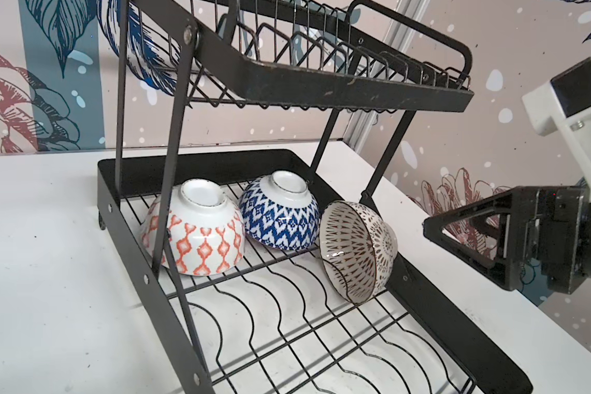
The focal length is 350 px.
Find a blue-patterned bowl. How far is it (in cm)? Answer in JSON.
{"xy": [279, 211], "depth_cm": 41.2}
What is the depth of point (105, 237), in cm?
39.1
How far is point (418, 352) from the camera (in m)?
0.382
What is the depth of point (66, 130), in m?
0.500
